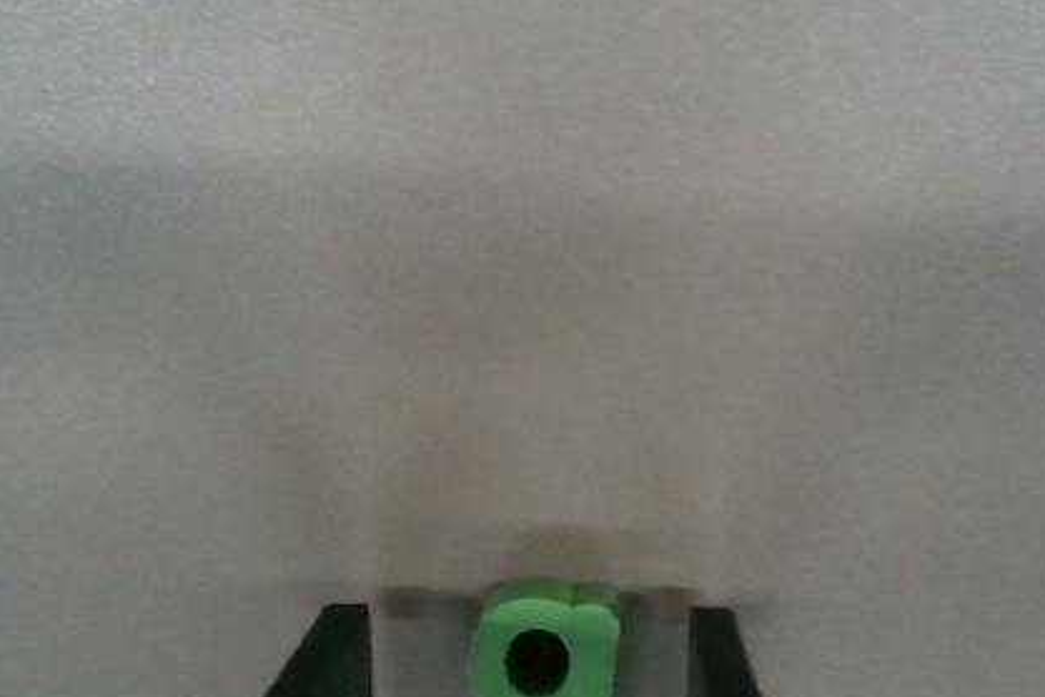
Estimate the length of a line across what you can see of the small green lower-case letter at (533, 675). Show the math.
Actual size ≈ 2.3 cm
Edge pixels: (469, 669), (611, 684)
Size in the image = √((611 − 469)² + (684 − 669)²) = 143 px
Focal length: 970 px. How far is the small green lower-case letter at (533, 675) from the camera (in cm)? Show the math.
Distance = focal length × actual size ÷ size in the image = 970 × 2.3 ÷ 143 = 15.6 cm
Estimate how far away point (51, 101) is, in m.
0.148
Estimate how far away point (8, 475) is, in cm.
15.9
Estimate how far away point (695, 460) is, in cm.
15.5
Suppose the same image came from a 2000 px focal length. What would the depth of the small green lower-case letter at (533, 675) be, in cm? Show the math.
Distance = focal length × actual size ÷ size in the image = 2000 × 2.3 ÷ 143 = 32.2 cm
